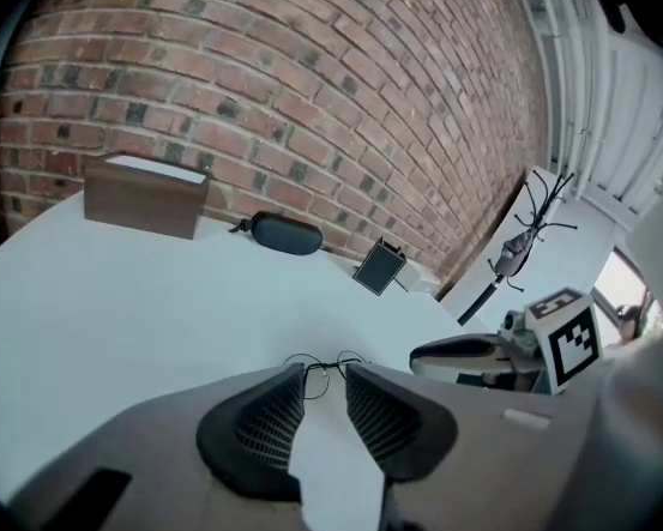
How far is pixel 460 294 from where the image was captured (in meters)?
1.145

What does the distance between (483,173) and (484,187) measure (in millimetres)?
112

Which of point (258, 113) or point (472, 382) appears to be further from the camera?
point (258, 113)

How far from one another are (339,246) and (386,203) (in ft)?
0.682

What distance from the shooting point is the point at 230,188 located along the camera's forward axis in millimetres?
349

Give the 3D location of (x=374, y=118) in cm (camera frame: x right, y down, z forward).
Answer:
(10.8, -37.1, 38.2)

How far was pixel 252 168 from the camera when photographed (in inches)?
13.62

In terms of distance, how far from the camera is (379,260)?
1.427ft

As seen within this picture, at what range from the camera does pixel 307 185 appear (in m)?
0.424

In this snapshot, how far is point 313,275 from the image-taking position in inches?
15.02

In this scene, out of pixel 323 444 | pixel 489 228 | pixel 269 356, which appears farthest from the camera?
pixel 489 228

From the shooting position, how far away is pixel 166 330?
0.133 metres

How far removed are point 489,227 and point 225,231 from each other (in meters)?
1.605

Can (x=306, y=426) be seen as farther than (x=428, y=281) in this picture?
No

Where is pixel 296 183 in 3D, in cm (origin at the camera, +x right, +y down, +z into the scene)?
(-8.2, -19.5, 41.0)

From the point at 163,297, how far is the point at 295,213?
1.164ft

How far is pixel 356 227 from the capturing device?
56.9cm

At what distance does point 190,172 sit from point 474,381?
52.3cm

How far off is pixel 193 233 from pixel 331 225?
1.172 ft

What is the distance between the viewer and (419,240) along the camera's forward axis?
0.769m

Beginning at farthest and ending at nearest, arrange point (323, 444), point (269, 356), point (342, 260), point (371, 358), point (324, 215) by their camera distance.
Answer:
1. point (342, 260)
2. point (324, 215)
3. point (371, 358)
4. point (269, 356)
5. point (323, 444)

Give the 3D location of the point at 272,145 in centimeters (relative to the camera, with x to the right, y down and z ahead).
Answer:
(-12.2, -25.5, 33.7)
